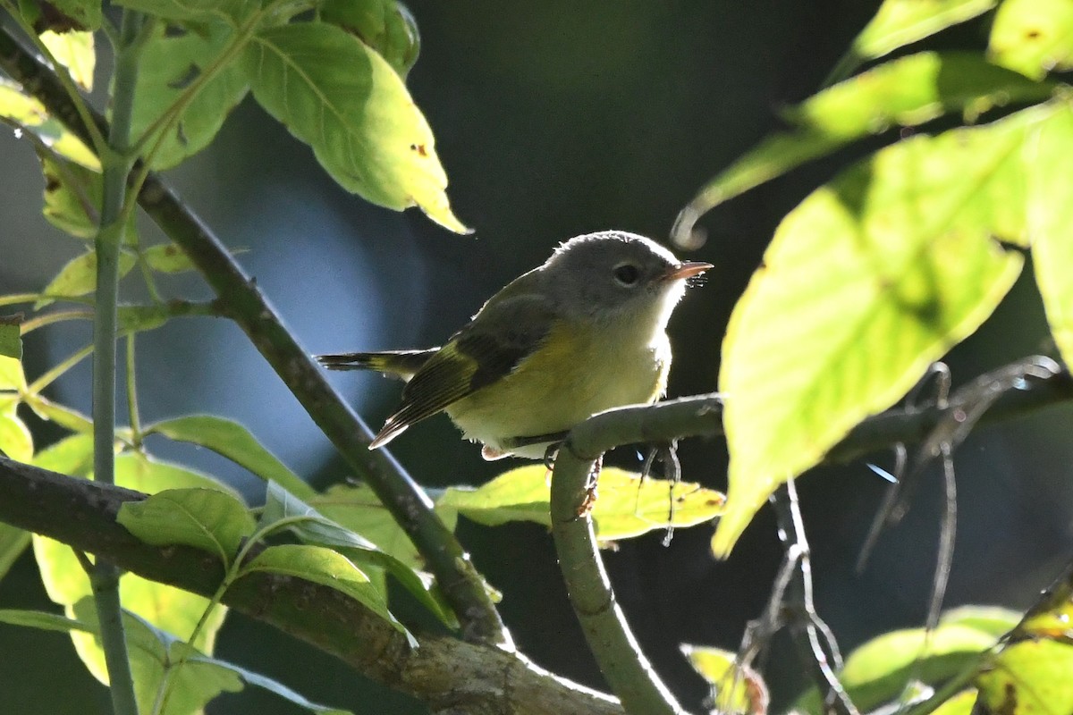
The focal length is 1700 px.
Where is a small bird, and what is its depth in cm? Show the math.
Pixel: (545, 347)
Edge pixels: (371, 442), (709, 266)
Apparent span = sqrt((709 - 371)**2 + (442 - 266)**2) = 381 px
Actual span ~ 8.8 cm
Distance from the camera = focal length * actual span / apparent span = 1700 * 8.8 / 381 = 39.3 cm
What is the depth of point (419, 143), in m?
0.27
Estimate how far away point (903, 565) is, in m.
0.55
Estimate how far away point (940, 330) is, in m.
0.18
